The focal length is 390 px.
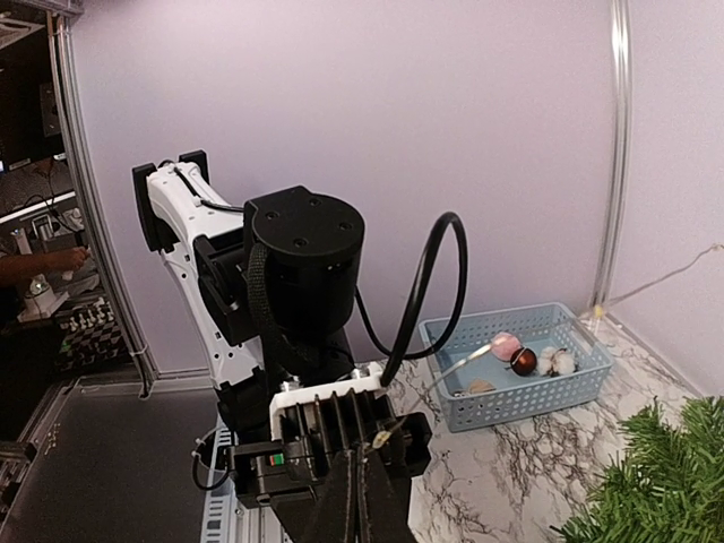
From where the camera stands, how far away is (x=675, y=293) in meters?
0.582

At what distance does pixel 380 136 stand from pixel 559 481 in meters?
0.592

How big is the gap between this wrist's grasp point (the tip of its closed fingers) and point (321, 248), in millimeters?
106

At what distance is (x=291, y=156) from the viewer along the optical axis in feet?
1.995

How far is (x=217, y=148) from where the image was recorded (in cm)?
58.3

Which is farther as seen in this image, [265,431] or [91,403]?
[91,403]

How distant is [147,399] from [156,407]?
3.6cm

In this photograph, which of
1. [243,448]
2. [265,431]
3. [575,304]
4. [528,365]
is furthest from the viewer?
[575,304]

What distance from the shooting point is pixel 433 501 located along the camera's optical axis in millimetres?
439

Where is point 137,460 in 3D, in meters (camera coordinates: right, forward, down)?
(-0.351, 0.517, 0.314)

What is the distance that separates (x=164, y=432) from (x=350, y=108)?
24.72 inches

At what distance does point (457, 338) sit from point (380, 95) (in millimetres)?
453

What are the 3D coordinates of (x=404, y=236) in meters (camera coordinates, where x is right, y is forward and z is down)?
(0.094, 0.694, -0.057)

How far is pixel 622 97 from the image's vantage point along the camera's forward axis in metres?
0.628

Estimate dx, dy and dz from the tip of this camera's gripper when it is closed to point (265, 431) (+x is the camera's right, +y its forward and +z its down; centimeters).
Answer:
(-12.3, 41.2, 17.6)

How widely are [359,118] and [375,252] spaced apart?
238mm

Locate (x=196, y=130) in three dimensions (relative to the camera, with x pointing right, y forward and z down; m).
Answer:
(-0.250, 0.566, -0.221)

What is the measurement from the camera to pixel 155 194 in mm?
388

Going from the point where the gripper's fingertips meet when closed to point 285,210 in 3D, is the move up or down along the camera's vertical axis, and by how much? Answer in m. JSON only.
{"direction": "up", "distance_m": 0.082}

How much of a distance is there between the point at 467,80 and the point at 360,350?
0.542 metres

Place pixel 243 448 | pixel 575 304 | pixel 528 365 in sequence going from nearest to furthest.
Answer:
pixel 243 448 → pixel 528 365 → pixel 575 304

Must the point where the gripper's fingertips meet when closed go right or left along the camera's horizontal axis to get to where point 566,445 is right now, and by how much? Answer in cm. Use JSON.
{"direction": "right", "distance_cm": 31.8}

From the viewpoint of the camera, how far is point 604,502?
15.9 centimetres

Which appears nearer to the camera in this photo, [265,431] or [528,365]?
[265,431]

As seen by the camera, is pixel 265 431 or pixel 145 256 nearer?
pixel 265 431

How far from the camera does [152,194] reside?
39.7 cm

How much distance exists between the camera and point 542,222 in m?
0.728
